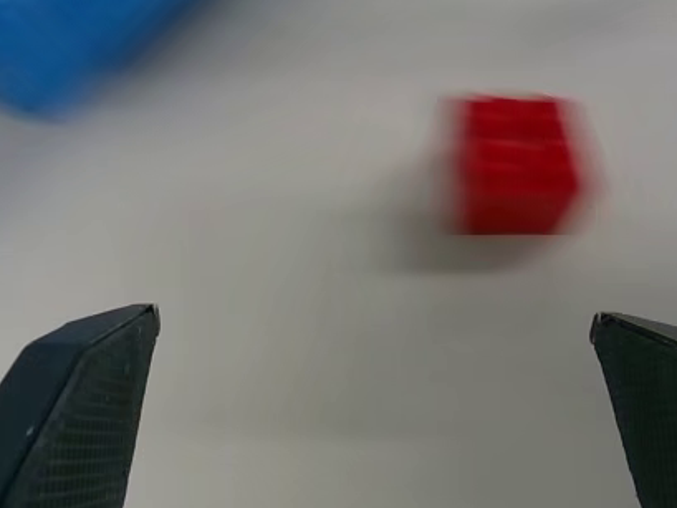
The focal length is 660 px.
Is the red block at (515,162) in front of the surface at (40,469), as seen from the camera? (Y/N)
N
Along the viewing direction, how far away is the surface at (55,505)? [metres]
0.063 m
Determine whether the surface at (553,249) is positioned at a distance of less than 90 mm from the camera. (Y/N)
N
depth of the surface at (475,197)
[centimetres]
16.3 cm
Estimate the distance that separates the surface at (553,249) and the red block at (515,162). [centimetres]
2.4 cm
